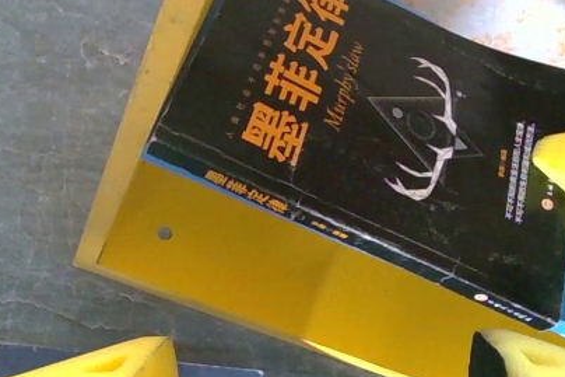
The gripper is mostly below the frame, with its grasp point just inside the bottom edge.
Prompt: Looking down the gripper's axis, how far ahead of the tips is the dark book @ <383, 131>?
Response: Around 18.0 cm forward.

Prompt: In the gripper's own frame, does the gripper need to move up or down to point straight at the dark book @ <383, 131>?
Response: It's down in the gripper's frame.

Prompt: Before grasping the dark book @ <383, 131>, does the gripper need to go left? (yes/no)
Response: no

